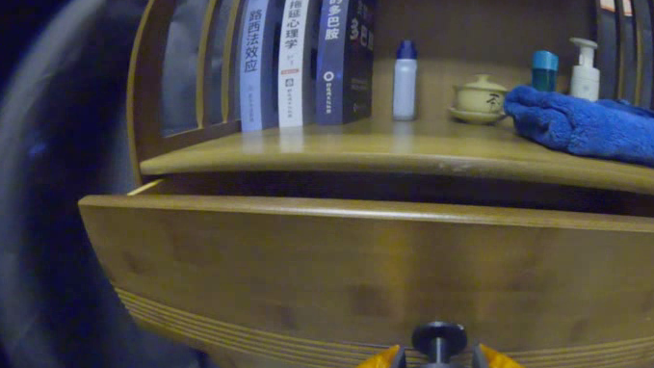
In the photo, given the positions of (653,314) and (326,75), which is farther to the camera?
(326,75)

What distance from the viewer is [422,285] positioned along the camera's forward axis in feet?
0.401

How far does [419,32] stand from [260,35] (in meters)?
0.262

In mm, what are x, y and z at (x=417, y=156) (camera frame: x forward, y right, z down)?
(183, 53, -19)

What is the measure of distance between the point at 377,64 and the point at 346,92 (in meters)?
0.164

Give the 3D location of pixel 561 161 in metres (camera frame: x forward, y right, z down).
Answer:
(0.166, 0.149, -0.024)

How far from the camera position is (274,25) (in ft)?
1.263

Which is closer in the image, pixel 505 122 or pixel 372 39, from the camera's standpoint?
pixel 505 122

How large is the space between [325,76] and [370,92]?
0.150m

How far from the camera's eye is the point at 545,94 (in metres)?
0.230

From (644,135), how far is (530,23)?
1.229 ft

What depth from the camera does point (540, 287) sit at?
10.4 centimetres

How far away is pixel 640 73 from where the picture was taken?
228 mm

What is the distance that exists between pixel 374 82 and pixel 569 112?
1.218 ft

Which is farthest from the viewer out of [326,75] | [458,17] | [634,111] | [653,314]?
[458,17]

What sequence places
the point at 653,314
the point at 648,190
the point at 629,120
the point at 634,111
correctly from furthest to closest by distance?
the point at 634,111, the point at 629,120, the point at 648,190, the point at 653,314

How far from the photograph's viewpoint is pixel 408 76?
15.93 inches

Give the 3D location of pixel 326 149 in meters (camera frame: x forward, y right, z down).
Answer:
(0.218, -0.002, -0.027)

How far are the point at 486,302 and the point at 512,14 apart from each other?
21.26 inches

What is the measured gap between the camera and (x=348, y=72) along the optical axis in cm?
38.6

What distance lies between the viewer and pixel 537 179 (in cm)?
15.8

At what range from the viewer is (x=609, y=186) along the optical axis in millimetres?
140

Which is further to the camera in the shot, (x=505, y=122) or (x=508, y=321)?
(x=505, y=122)
